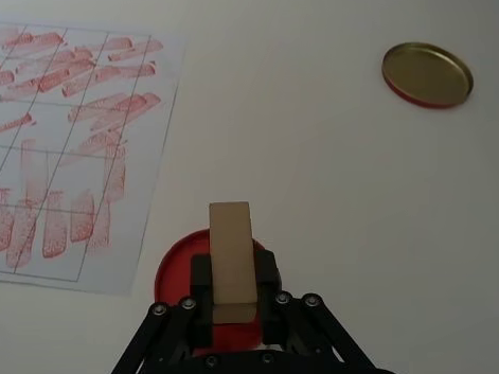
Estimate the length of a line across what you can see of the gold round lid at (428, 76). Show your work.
True size ≈ 6.6 cm
Edges: (383, 59), (471, 92)
Size in pixels = √((471 − 383)² + (92 − 59)²) = 94 px
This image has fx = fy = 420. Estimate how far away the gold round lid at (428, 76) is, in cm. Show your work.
Distance from the camera = focal length × true size ÷ size in pixels = 420 × 6.6 ÷ 94 = 29.5 cm
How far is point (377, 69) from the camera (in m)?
0.313
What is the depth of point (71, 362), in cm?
19.2
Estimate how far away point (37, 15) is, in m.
0.328
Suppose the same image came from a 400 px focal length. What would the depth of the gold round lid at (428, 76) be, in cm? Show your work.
Distance from the camera = focal length × true size ÷ size in pixels = 400 × 6.6 ÷ 94 = 28.1 cm
